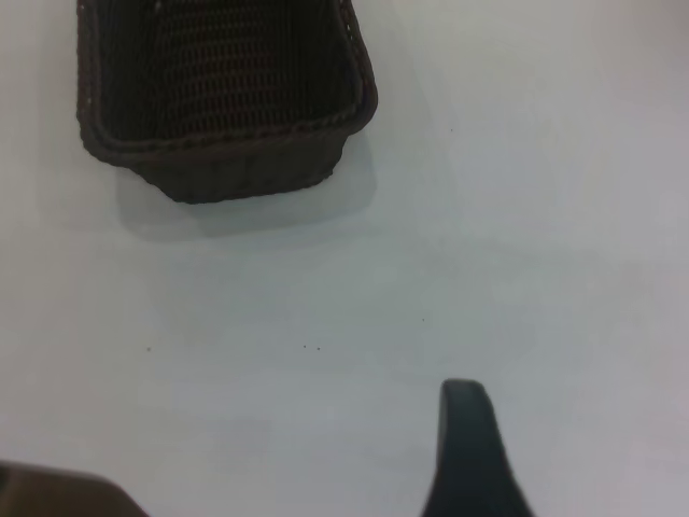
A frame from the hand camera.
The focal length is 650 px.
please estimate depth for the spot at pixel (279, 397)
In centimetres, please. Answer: 44.3 centimetres.
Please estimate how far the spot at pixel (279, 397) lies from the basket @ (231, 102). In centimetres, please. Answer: Approximately 26.8 centimetres.
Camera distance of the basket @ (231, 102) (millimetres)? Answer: 569 millimetres or so.
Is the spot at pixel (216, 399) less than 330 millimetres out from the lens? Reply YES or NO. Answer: NO.
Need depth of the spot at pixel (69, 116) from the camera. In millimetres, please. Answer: 560 millimetres.
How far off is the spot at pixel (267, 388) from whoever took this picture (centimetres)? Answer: I'd estimate 44.6 centimetres.
